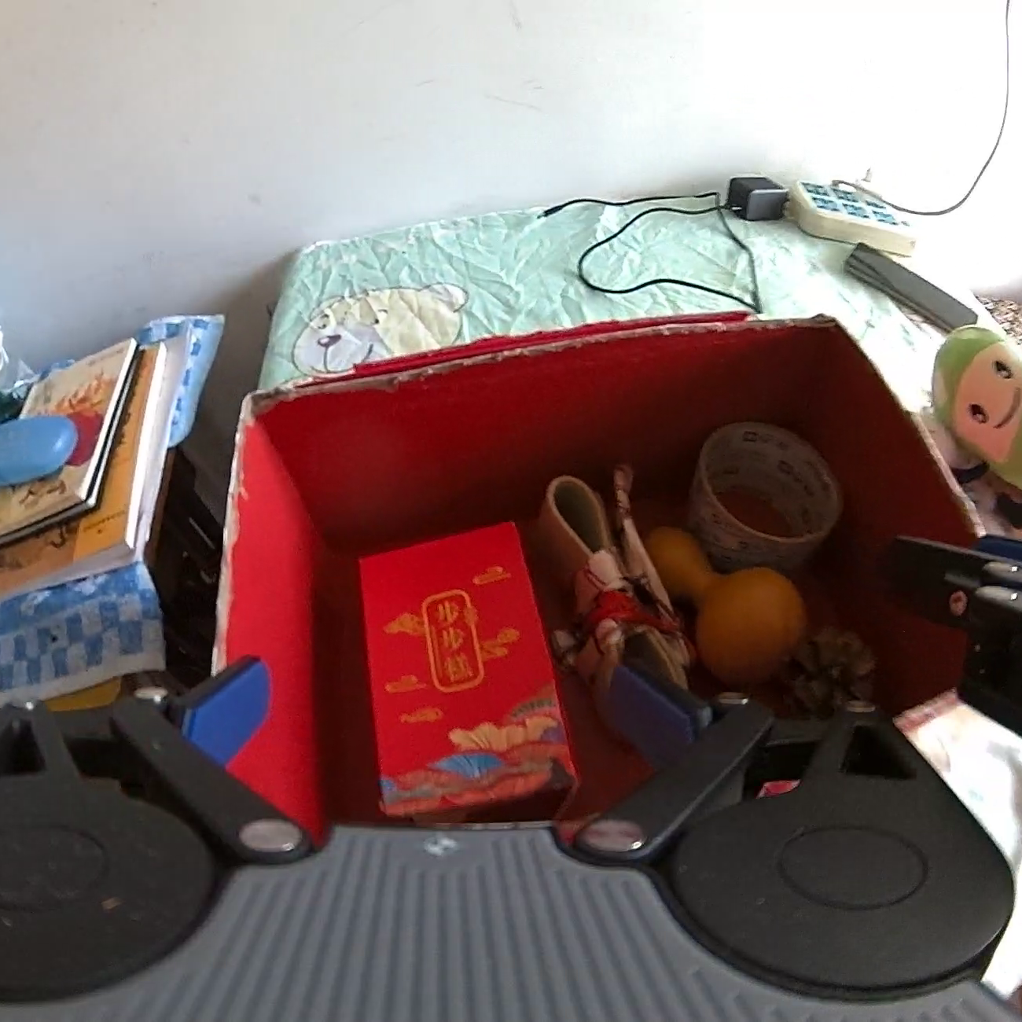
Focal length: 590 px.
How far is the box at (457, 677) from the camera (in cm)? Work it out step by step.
Physical span ≈ 8.0 cm
Opposite edges: (371, 687), (552, 668)
Apparent span = √((552 - 371)² + (687 - 668)²) = 182 px
Distance = focal length · physical span / apparent span = 590 · 8.0 / 182 = 25.9 cm
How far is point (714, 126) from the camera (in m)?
0.498
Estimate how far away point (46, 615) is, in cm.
36.5
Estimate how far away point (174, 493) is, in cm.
45.8
